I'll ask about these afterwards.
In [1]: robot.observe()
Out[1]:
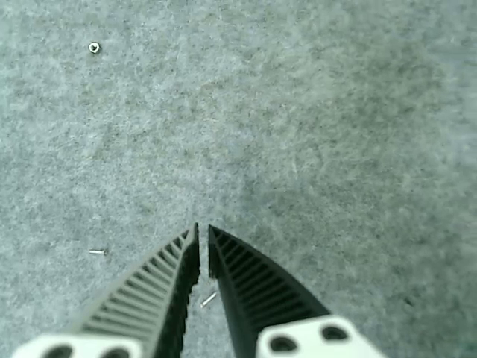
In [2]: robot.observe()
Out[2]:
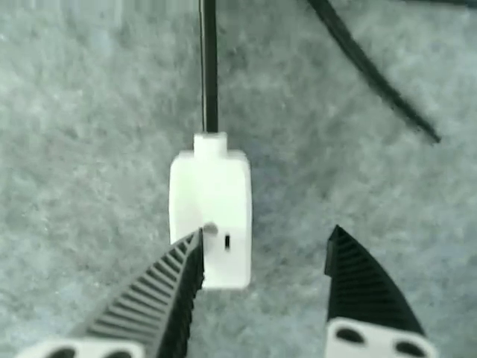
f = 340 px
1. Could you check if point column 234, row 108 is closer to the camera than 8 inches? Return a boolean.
True
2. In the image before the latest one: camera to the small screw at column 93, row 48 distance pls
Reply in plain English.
The camera is 6.2 inches from the small screw at column 93, row 48.
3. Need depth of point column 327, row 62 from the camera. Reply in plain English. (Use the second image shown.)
Depth: 3.9 inches.
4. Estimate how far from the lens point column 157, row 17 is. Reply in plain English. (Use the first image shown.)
The depth is 6.2 inches.
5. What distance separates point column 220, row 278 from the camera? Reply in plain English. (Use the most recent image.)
Estimated at 4.7 inches.
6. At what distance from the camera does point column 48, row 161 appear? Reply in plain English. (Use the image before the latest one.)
Looks like 6.0 inches.
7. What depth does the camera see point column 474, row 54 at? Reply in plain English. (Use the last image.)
I'd estimate 3.9 inches.
